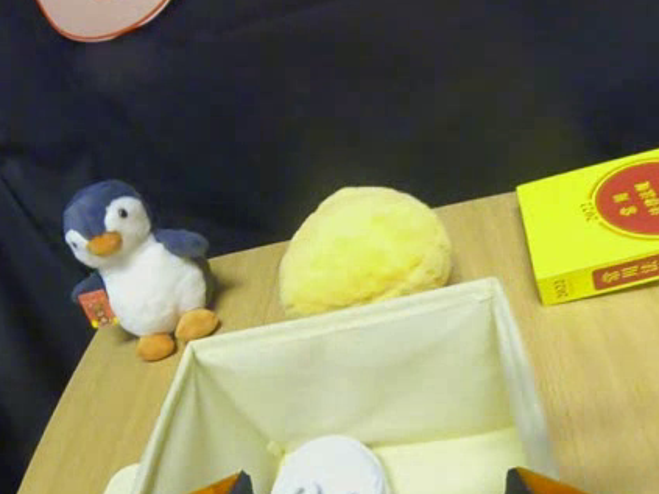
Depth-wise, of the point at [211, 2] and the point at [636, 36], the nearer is the point at [636, 36].
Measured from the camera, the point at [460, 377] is 0.288 m away.
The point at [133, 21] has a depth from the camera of 0.628 m.
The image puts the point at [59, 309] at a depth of 0.939 m.
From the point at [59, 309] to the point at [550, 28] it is 1.020 m.
